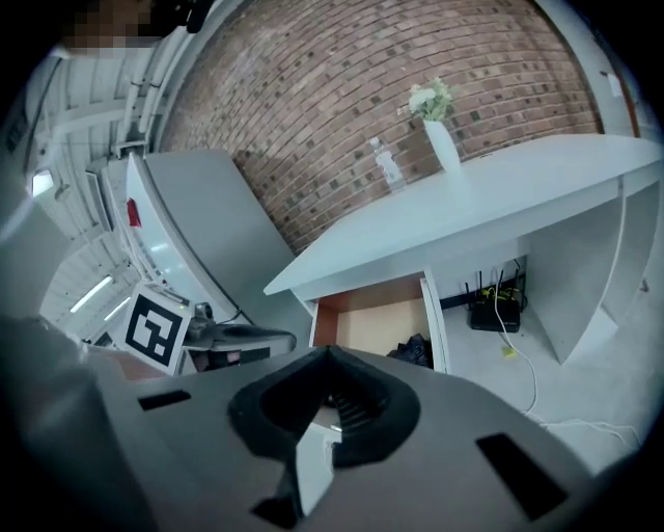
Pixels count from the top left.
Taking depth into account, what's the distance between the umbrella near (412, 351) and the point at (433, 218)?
9.3 inches
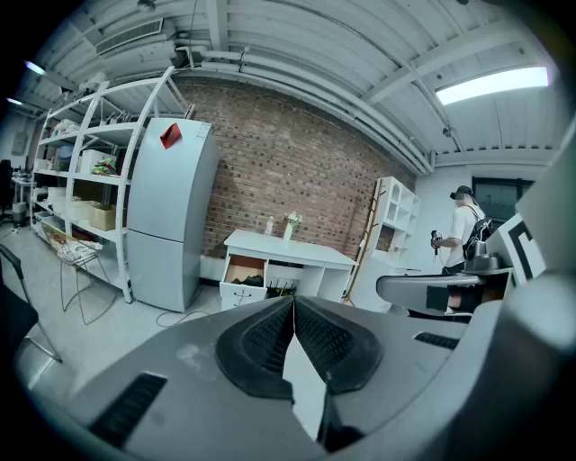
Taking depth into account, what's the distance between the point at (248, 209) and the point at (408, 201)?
93.5 inches
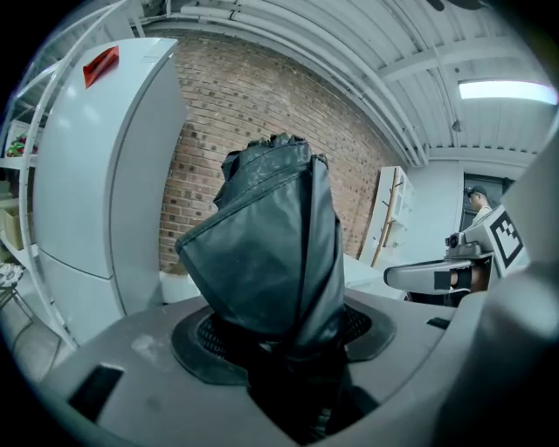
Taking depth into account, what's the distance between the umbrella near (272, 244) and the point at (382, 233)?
57.7 inches
